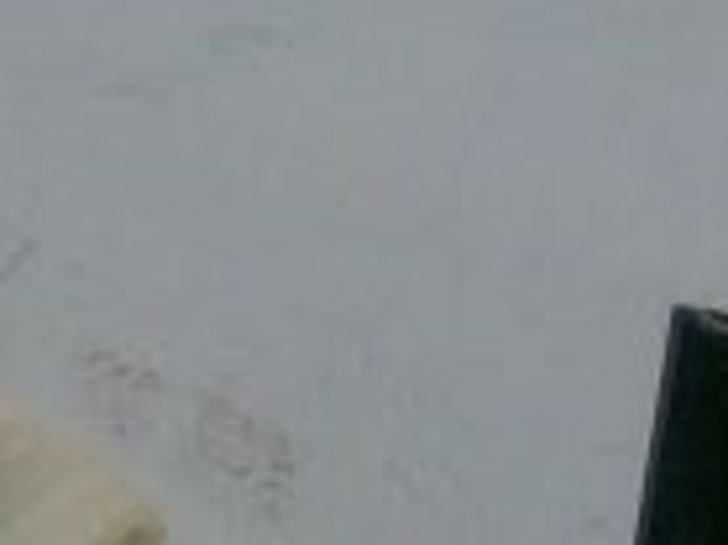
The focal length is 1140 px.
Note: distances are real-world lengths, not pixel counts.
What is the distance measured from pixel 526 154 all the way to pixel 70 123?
0.378 feet

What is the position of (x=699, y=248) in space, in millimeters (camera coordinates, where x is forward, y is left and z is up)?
(288, -75, 5)

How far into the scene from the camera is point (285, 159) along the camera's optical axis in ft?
0.94

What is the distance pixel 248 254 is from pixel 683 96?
0.15 m

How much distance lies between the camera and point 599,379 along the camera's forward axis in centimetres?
24.7

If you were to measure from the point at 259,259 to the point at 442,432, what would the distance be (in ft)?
0.19

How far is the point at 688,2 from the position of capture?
15.26 inches

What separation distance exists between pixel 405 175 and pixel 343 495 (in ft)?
0.34

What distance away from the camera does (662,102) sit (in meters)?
0.34

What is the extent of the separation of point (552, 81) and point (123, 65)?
0.12 meters

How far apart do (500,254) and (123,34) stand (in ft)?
0.41

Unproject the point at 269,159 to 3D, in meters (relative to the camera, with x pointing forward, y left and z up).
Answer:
(0.285, 0.024, 0.028)

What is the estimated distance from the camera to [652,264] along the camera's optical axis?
0.920 feet

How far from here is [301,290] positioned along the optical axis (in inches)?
9.83

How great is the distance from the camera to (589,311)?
0.863 ft

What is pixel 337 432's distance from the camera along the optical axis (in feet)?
0.72

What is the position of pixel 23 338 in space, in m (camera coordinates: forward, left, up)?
(0.222, 0.068, -0.013)

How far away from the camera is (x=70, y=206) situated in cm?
25.6
